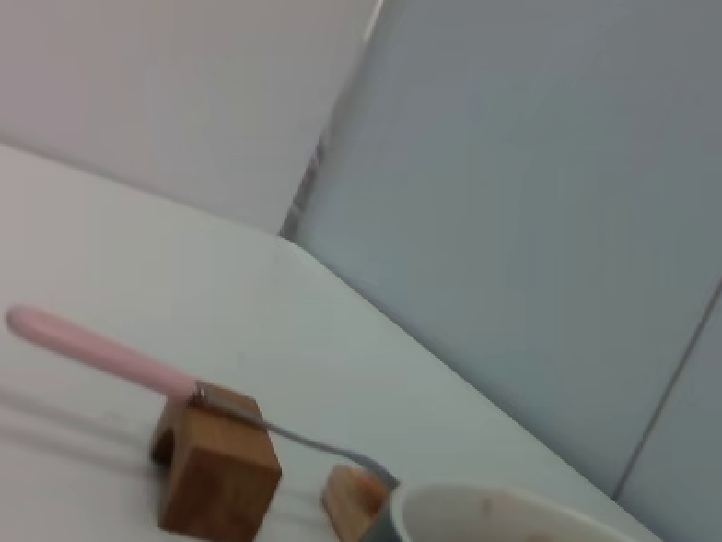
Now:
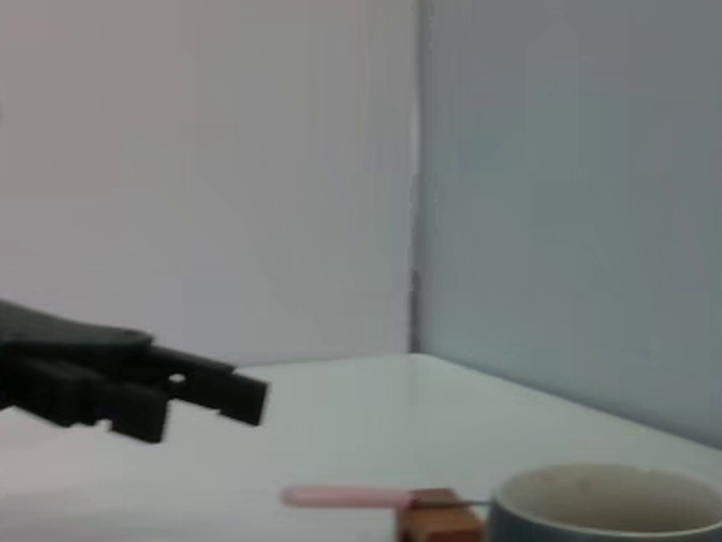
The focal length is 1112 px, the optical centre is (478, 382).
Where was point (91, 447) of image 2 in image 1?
out of view
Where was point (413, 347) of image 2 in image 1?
[287, 231]
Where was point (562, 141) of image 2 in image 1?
[545, 60]
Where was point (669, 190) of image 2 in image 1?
[646, 161]
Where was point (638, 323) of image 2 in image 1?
[549, 299]
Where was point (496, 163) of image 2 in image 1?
[459, 58]
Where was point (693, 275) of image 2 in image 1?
[635, 268]
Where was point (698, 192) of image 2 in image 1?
[680, 176]
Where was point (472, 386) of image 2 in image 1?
[334, 297]
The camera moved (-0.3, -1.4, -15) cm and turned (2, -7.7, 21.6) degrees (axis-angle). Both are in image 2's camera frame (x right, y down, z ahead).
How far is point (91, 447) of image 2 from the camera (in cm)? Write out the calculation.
Match in image 1: out of view, so can't triangulate
Depth ~ 71.1 cm
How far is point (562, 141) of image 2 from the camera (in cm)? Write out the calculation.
Match in image 1: (545, 60)
Lens distortion: small
Corrected for the turn = (545, 60) rotated by (-2, 7.7, -21.6) degrees = (575, 68)
Shift in y = 68 - 141 = -73 px
Pixels from centre = 68 - 382 = -314 px
Depth = (focal length * move down - pixels from centre * move ahead) / shift = (1112 * (-1.4) - (-314) * (-15)) / (-73) = (-1556.8 - 4710) / (-73) = -6266.8 / (-73) = 85.8 cm
